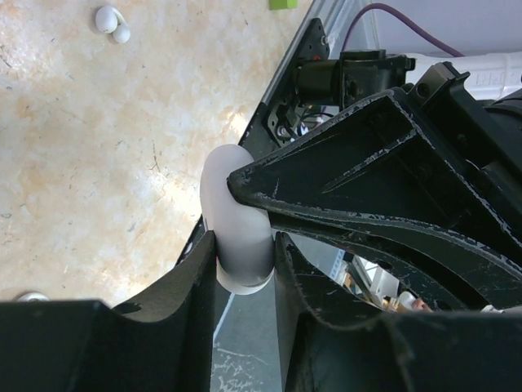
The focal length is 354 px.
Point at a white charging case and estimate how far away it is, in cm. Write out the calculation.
Location: (232, 204)
Opposite edges: (219, 146), (253, 292)
Size in the image = sqrt((253 - 219)**2 + (292 - 146)**2) = 150 px
True size ~ 6.5 cm
Distance = focal length * true size / size in the image = 354 * 6.5 / 150 = 15.3 cm
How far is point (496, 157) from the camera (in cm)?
13.9
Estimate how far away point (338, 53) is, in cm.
60.3
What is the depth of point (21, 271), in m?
0.251
